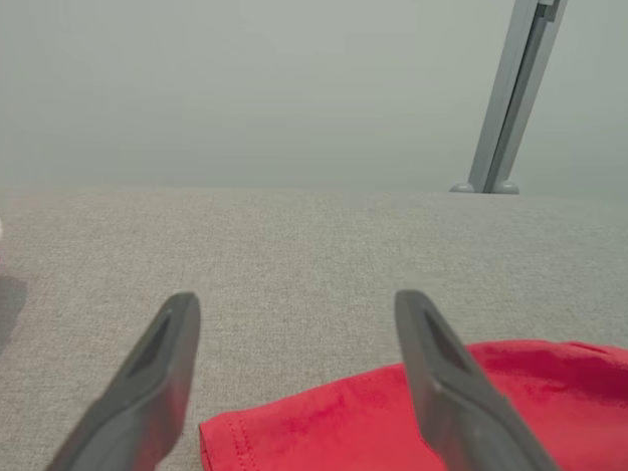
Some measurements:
Is point (73, 81) more than 160 cm from where the picture was taken?
=> No
Is point (431, 349) further away from the camera than point (442, 219)?
=> No
What distance is point (581, 9) from the camera at (centimeters)? Use a full sentence.
=> The camera is separated from point (581, 9) by 64.2 cm.
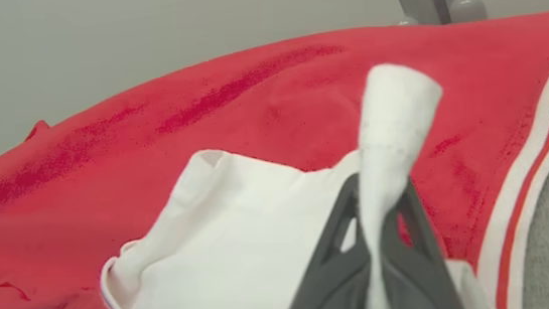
Is point (118, 81) more than 150 cm from where the picture was taken?
=> No
Is point (81, 4) further away from the camera than point (540, 308)?
=> Yes
What distance is point (192, 55) from the camera at (centimeters)? Use a full sentence.
=> The camera is separated from point (192, 55) by 67.9 cm.
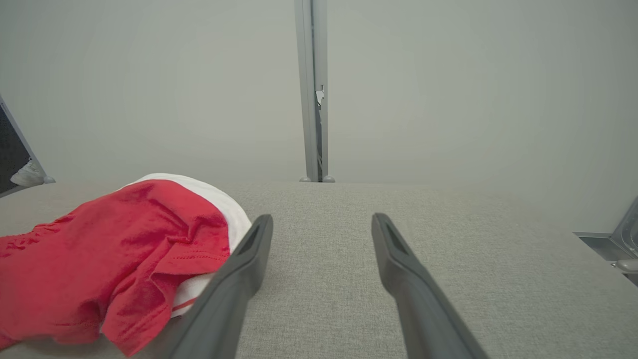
Is point (218, 135) more than 200 cm from where the picture was taken?
=> No
Is point (193, 267) further away from the camera than point (525, 191)?
=> No
What distance is point (248, 88) from the camera at (centimeters)? Use a full sentence.
=> The camera is separated from point (248, 88) by 65.3 cm.
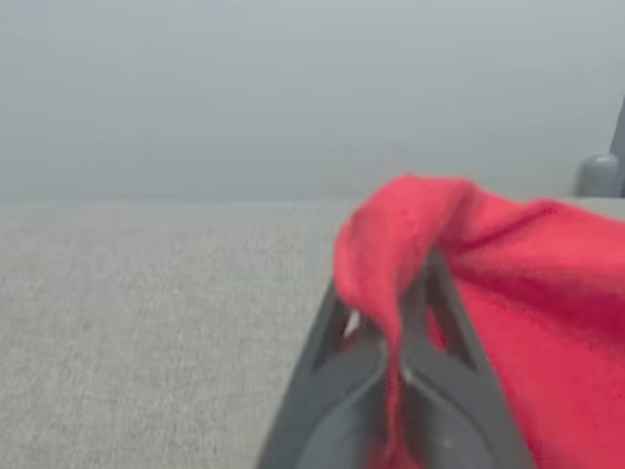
Is point (483, 55) more than 140 cm from where the picture was taken?
=> No
Is point (238, 230) further away from the camera than point (2, 86)?
=> No
What distance is point (250, 433) from the camera at (centimeters)? Use a full sentence.
=> The camera is separated from point (250, 433) by 25.2 cm.
